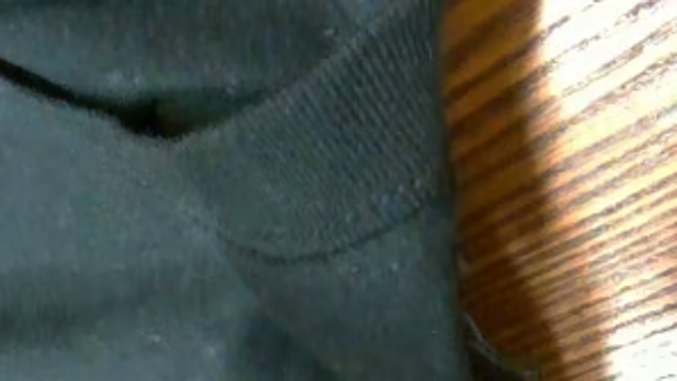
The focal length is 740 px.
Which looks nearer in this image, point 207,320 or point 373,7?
point 373,7

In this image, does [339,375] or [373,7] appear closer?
[373,7]

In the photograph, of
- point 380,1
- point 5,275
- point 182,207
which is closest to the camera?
point 380,1

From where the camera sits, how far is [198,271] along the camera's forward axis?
13.9cm

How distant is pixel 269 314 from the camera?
0.134 meters

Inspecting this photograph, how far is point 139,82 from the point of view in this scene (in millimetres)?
126

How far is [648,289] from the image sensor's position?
11.4cm

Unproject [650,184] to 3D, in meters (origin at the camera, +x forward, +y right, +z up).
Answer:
(0.109, 0.046, 0.001)

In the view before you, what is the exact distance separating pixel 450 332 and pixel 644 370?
0.108ft

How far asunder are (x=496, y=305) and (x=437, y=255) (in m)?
0.019

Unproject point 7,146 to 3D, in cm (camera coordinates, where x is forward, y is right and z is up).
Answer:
(14.3, -6.3, 0.8)

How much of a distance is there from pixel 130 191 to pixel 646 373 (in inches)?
3.79

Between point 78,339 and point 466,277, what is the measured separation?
3.23 inches

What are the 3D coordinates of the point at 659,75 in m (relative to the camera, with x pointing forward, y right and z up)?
(0.103, 0.045, 0.016)

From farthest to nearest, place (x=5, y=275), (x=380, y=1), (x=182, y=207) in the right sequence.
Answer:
(x=5, y=275) > (x=182, y=207) > (x=380, y=1)

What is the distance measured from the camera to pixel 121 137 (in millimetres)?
129

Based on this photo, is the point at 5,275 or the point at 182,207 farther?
the point at 5,275

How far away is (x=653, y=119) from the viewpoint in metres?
0.106

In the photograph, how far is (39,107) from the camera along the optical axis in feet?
0.442

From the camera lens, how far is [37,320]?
15.6 centimetres

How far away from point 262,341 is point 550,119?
6.5 centimetres

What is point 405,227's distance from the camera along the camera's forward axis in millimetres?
114
